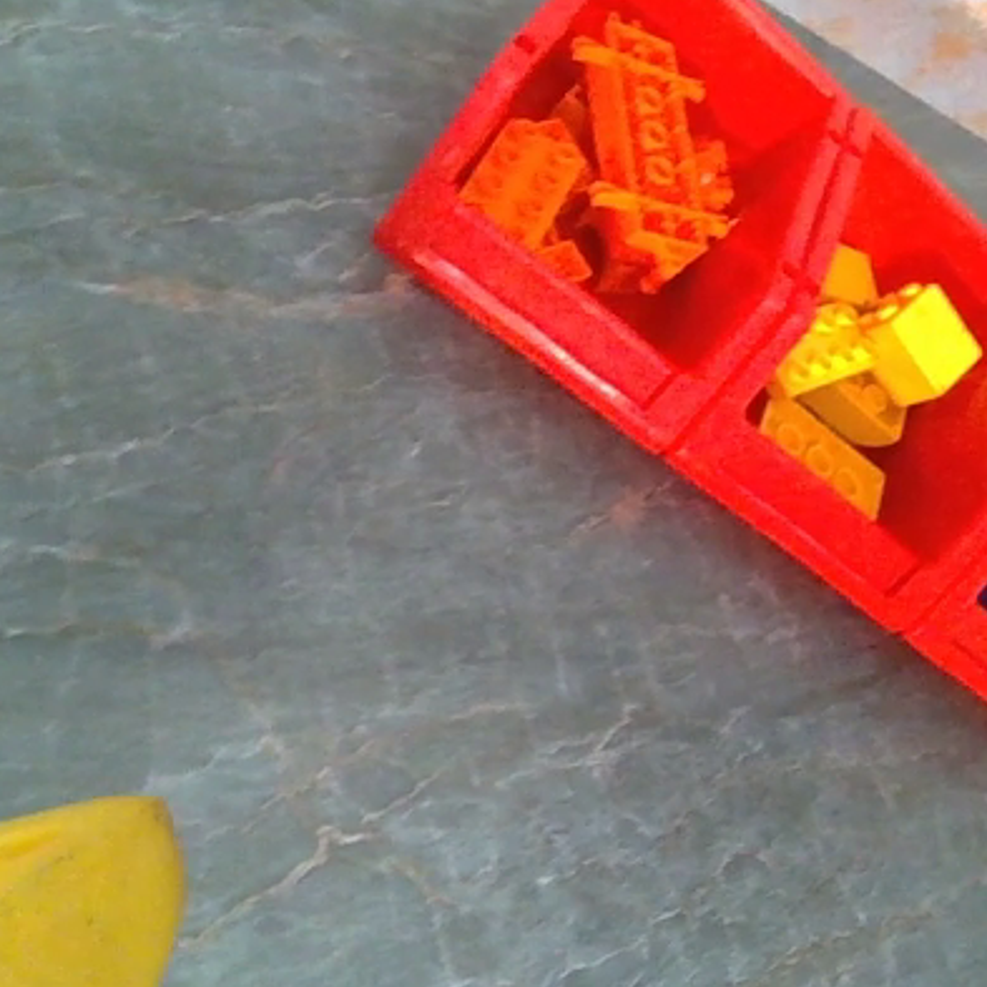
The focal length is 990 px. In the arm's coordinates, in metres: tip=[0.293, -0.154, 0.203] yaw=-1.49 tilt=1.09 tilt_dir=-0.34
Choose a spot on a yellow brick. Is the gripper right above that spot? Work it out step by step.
Yellow brick: at (915, 330)
Going straight down, the gripper lands at: (164, 941)
Error right in the image ≈ 0.230 m
Error up in the image ≈ 0.234 m
Image right, in the arm's axes = (cos(yaw), sin(yaw)) = (cos(-1.49), sin(-1.49)) = (0.081, -0.997)
Image up, in the arm's axes = (-sin(yaw), cos(yaw)) = (0.997, 0.081)
Move = error right × image right + error up × image up = 0.230 × (0.081, -0.997) + 0.234 × (0.997, 0.081) = (0.252, -0.210) m
New position = tip + move = (0.293, -0.154) + (0.252, -0.210) = (0.545, -0.364) m
Length of the move = √(0.252² + (-0.210)²) = 0.328 m
Lined up (within 0.02 m)? 0.328 ≥ 0.02, so no
